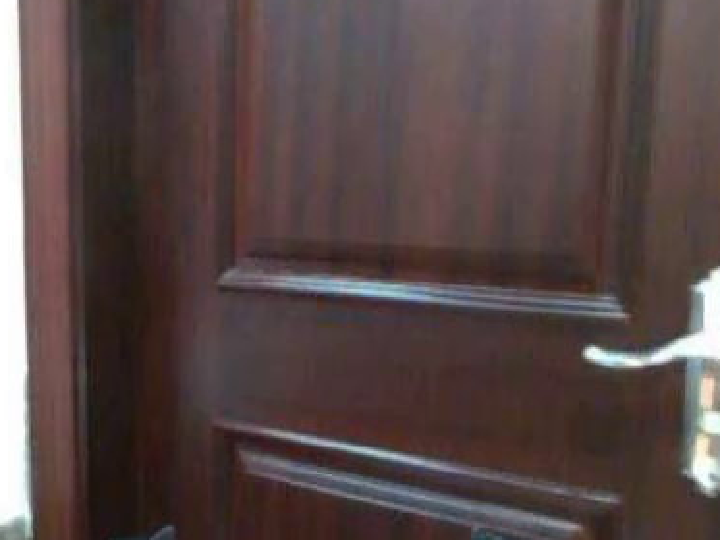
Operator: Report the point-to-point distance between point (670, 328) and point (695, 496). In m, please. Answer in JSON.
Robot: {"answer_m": 0.114}
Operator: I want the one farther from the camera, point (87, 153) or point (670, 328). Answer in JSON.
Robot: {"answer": "point (87, 153)"}
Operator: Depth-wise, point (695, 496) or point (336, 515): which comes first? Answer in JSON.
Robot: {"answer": "point (695, 496)"}
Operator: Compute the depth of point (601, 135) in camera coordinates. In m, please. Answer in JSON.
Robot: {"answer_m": 0.601}
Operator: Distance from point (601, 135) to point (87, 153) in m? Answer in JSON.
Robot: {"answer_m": 0.531}
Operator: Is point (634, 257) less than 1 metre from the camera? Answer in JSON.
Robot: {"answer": true}
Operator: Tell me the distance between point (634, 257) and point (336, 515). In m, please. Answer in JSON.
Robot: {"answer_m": 0.358}
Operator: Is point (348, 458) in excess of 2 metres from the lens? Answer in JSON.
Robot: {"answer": false}
